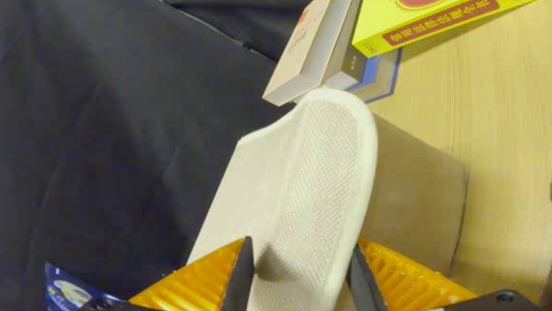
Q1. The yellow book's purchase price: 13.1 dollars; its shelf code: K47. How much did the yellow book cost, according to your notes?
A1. The yellow book cost 13.1 dollars.

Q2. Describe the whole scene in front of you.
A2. Your orange and black gripper fingers are on either side of a pale, woven-fabric object with a rounded edge, next to a beige box-like shape. Several books, one of them bright yellow with a red strip, lie on a light wooden surface at the top. Dark fabric covers the left side, with part of a shiny blue item in the bottom-left corner.

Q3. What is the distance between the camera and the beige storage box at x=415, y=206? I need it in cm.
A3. 17.5

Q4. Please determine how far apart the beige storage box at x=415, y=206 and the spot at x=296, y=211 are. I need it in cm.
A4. 8.2

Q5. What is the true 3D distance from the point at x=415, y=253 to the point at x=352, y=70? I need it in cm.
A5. 32.5

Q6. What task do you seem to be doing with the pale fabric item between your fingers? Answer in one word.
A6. Grasping

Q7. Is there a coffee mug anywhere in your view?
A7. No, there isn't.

